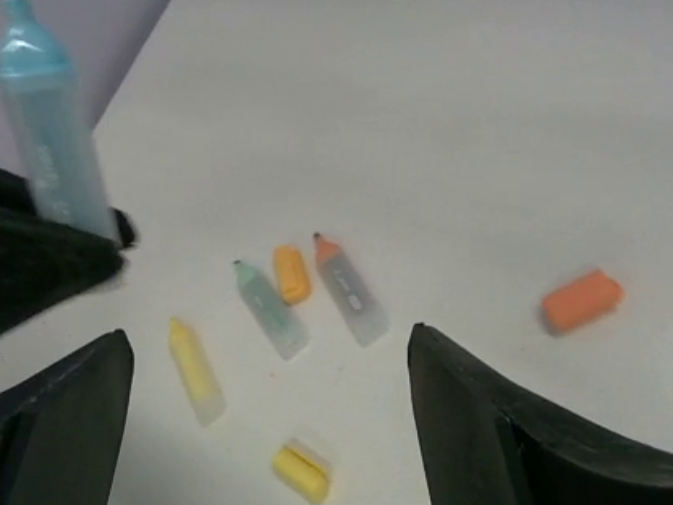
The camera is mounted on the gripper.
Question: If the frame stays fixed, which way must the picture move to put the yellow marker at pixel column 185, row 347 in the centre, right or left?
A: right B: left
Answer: A

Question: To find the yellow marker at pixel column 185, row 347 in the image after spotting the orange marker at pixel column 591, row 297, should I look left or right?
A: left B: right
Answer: A

